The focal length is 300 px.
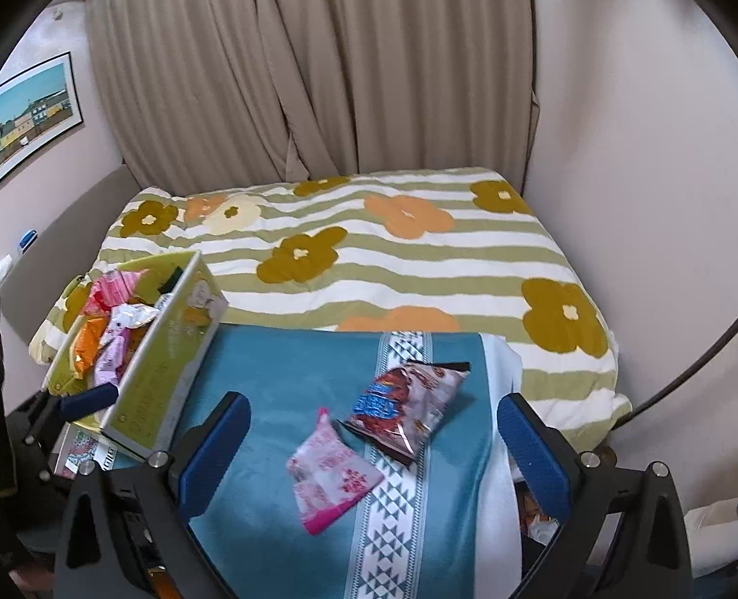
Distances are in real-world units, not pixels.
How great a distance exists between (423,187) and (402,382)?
0.969 metres

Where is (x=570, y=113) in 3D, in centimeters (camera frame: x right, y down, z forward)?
(74.2, -70.3, 73.8)

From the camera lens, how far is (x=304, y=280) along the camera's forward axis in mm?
740

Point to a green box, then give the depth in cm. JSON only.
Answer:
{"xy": [159, 369], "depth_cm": 29.3}

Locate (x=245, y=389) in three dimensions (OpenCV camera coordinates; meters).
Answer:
(-0.167, 0.119, 0.360)

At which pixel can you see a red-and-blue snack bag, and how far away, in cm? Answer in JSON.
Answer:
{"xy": [404, 407], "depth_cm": 26.1}

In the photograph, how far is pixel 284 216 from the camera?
1045 mm

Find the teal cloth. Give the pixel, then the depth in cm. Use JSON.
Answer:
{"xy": [274, 369], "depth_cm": 37.9}

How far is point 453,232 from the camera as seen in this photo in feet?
2.812

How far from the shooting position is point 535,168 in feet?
3.703

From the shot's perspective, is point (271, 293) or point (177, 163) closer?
point (271, 293)

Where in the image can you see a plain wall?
(635, 177)

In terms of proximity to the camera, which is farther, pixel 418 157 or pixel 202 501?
pixel 418 157

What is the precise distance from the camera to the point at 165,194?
1.194 m

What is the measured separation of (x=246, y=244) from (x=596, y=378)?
1068 mm

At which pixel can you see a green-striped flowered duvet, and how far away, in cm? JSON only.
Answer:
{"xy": [371, 254], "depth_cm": 77.0}

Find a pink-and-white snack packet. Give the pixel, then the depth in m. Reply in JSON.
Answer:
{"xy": [330, 470], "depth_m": 0.257}

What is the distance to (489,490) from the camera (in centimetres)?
21.0

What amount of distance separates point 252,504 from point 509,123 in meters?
1.550

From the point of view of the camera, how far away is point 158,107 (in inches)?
38.53

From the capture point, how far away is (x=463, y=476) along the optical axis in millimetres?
256

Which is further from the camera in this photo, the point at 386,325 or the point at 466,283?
the point at 466,283

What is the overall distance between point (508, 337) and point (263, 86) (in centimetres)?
135.3
